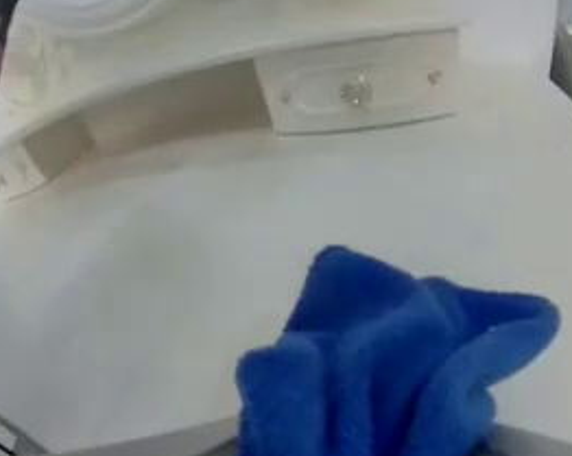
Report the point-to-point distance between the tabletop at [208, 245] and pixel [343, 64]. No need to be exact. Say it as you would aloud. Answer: Seven inches.
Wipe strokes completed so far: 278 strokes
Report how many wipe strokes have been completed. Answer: 278 wipe strokes have been completed.
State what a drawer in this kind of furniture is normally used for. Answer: It is normally used for storing small items.
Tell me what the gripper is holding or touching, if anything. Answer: It appears to be holding a fuzzy blue cloth.
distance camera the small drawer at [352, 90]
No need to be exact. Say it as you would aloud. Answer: Ten inches.
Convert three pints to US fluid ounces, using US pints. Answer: 48 fluid ounces
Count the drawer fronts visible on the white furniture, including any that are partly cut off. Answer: There are two drawer fronts in view.
